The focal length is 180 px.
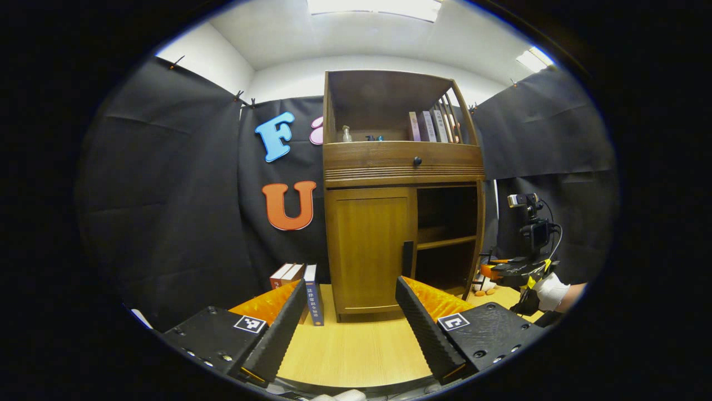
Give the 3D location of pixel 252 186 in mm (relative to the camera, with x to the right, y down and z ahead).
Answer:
(-621, -111, 961)

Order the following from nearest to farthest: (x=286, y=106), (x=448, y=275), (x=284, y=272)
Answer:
1. (x=284, y=272)
2. (x=448, y=275)
3. (x=286, y=106)

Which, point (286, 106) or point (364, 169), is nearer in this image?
point (364, 169)

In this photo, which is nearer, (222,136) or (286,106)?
(222,136)

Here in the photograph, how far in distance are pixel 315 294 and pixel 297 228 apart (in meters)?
0.534

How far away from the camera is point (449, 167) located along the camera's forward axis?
0.515 m

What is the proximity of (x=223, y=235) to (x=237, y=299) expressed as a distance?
443 mm

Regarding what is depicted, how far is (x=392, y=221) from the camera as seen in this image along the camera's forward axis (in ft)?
1.738

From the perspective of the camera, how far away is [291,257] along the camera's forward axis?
994 millimetres

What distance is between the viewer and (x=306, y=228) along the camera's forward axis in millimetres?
997

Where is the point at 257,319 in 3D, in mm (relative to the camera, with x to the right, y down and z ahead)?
(-55, 76, 70)

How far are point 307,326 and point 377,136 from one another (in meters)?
1.090

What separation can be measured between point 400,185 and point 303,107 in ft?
3.101

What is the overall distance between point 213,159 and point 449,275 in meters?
1.436

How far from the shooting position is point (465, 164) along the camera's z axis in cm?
51.4

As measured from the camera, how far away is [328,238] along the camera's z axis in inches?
20.86

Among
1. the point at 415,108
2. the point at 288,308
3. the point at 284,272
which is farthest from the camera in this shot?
the point at 415,108

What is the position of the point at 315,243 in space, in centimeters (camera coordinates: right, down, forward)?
(-22.9, 27.2, 100.1)

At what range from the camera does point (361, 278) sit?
1.771 ft

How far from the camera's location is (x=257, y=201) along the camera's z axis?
96.8 centimetres

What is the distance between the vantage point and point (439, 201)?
89.0 centimetres

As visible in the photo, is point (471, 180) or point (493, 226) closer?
point (471, 180)

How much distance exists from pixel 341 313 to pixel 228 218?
809 mm
